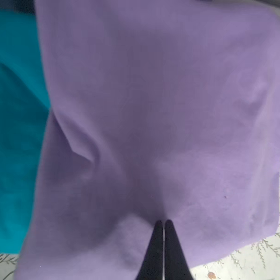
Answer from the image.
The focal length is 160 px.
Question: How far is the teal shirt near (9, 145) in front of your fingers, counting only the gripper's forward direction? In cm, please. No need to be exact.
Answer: The forward offset of the teal shirt near (9, 145) from the gripper's fingertips along the gripper's pointing direction is 4 cm.

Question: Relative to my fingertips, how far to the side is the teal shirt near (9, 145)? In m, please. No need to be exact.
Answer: To line the gripper up with the teal shirt near (9, 145), it needs to move 0.11 m left.

